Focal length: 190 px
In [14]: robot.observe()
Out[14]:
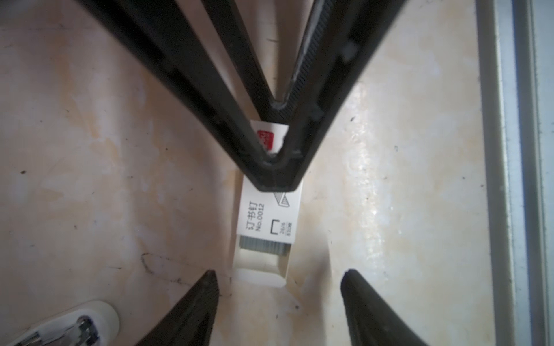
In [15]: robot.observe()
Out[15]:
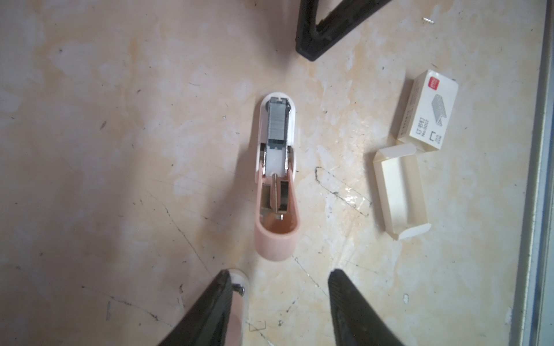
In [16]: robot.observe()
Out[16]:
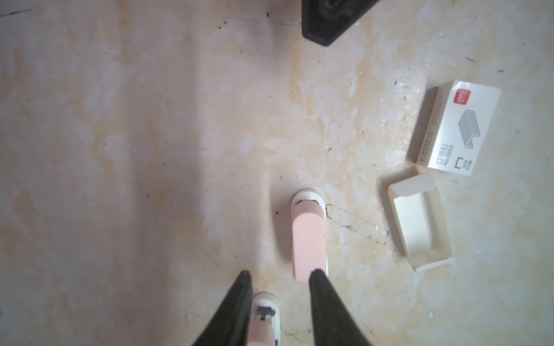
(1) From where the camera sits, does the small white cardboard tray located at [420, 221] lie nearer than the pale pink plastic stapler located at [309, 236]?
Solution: No.
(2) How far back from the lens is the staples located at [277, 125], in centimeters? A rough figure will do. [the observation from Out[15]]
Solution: 14 centimetres.
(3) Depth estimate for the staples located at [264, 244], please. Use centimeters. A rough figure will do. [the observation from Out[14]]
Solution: 10 centimetres.
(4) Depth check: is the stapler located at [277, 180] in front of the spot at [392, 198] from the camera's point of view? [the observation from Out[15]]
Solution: Yes.
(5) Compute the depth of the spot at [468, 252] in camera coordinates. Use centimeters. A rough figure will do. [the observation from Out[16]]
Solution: 16 centimetres.
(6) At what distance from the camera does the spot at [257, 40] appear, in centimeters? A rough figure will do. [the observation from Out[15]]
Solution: 16 centimetres.
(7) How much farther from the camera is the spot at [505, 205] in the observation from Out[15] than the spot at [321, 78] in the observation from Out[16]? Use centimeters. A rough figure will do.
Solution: 3 centimetres.
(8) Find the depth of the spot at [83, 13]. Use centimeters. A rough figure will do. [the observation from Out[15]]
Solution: 14 centimetres.
